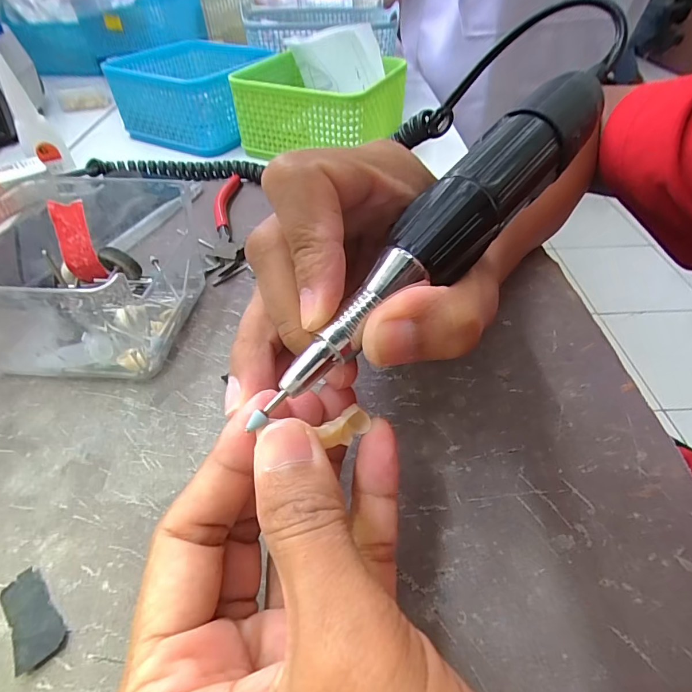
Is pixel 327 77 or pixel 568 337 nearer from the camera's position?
pixel 568 337

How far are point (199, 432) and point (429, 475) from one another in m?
0.102

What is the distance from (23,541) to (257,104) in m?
0.352

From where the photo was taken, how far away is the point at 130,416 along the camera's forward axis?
0.195 metres

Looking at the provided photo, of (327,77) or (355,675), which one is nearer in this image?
(355,675)

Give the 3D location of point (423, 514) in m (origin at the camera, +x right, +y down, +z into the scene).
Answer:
(0.030, 0.065, 0.160)

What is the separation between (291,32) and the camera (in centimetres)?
42.6

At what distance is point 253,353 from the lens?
12.8cm

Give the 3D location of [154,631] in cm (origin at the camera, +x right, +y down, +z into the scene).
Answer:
(-4.3, 6.4, 9.3)

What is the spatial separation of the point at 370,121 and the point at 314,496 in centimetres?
35.6

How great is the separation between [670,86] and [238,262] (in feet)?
0.978

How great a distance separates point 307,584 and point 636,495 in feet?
0.485

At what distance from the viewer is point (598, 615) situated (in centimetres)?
13.5

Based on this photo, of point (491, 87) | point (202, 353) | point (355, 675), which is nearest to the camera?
point (355, 675)

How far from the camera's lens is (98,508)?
164 millimetres

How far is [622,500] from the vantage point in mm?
161

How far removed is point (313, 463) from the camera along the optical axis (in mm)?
107

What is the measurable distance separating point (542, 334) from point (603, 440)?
6.7cm

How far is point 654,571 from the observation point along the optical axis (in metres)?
0.144

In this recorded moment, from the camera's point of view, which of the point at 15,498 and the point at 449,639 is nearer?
the point at 449,639

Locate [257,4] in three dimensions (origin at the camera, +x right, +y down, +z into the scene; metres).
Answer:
(-0.102, -0.398, 0.496)

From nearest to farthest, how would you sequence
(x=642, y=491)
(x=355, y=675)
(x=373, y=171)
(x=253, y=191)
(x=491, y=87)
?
(x=355, y=675), (x=373, y=171), (x=642, y=491), (x=253, y=191), (x=491, y=87)

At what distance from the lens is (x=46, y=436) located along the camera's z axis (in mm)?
188
